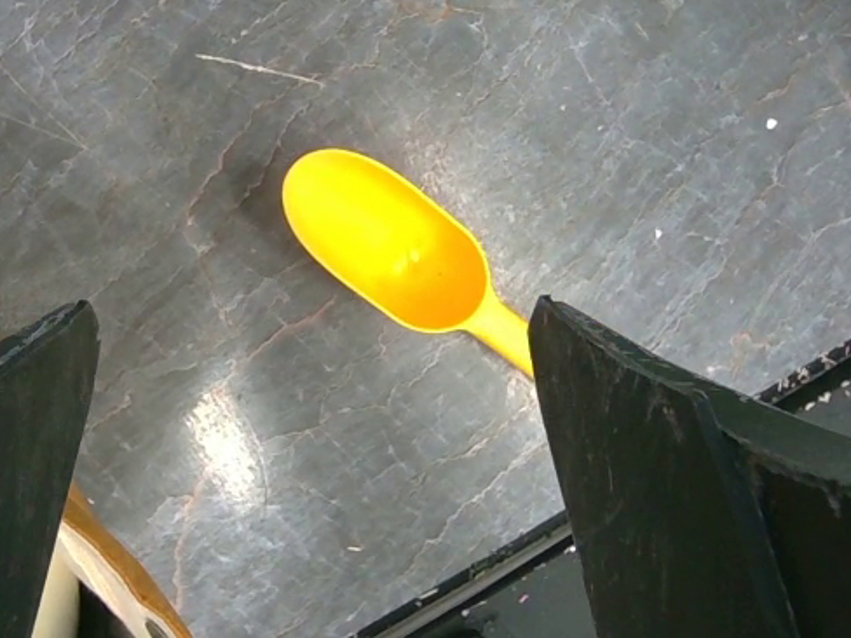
1. what's the side-to-side gap from the fingers to the soft white glare located at 225,429
Use mm. Format: JSON Positive means right.
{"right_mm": -51}
2. How far from the camera would you say the soft white glare located at 225,429 is (mm)? Format: JSON
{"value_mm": 415}
